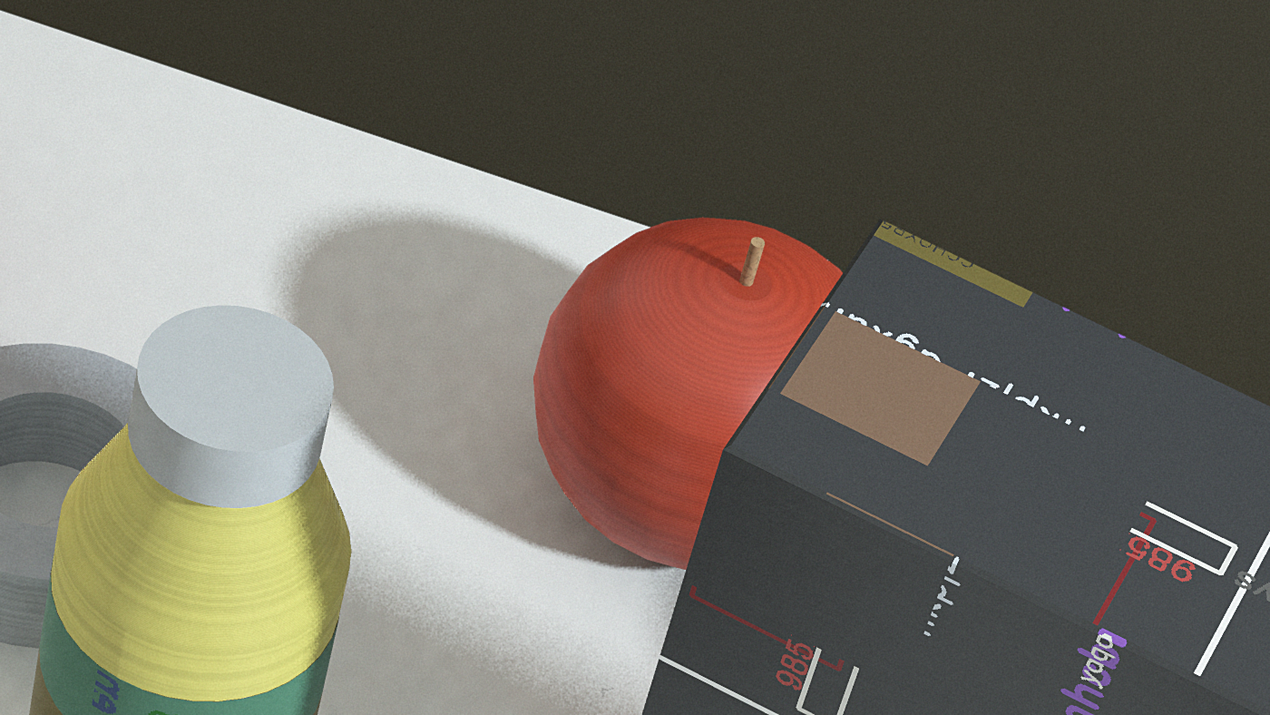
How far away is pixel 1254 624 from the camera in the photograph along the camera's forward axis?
638mm

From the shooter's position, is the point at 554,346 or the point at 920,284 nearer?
the point at 920,284

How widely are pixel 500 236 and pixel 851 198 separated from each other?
0.351 metres

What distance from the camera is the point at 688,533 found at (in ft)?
2.689

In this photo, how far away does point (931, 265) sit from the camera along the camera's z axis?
675 millimetres

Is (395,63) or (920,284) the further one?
(395,63)

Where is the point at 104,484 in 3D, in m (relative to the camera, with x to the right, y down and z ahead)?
(-0.082, 0.020, 0.707)

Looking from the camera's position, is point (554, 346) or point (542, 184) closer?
point (554, 346)

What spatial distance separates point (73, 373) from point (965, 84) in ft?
1.394

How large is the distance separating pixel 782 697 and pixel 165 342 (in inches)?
4.33

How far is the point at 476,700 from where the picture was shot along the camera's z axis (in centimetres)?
82.0

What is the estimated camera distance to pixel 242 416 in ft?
2.261

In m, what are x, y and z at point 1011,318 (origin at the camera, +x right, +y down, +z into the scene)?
(0.055, -0.006, 0.671)

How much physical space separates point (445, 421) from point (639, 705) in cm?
7.3

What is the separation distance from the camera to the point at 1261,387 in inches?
49.14

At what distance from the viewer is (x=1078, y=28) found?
3.871ft

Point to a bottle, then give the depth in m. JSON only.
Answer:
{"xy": [202, 534], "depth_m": 0.698}

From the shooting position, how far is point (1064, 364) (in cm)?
66.6
